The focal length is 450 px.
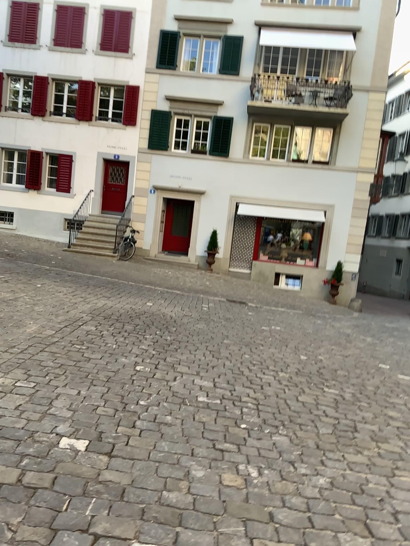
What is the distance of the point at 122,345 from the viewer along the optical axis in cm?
478

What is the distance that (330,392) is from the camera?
4.32 metres

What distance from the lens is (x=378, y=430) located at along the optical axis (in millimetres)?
3500

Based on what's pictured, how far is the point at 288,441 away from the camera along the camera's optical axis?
10.0 ft

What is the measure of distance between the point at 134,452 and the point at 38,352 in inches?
76.4

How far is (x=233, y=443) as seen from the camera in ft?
9.43

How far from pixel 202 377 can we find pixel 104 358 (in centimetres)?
94

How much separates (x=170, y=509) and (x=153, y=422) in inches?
36.9

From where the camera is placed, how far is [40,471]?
224 cm

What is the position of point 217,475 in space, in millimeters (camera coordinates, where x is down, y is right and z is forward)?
(1128, 73, 2455)

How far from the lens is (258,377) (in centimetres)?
442

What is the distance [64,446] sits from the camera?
2512mm

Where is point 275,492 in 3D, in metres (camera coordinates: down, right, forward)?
(1.19, 0.37, 2.39)

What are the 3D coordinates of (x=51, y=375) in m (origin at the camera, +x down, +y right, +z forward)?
(0.85, -1.20, 3.58)

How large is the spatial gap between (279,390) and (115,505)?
234cm

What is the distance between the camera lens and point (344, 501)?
2428 mm
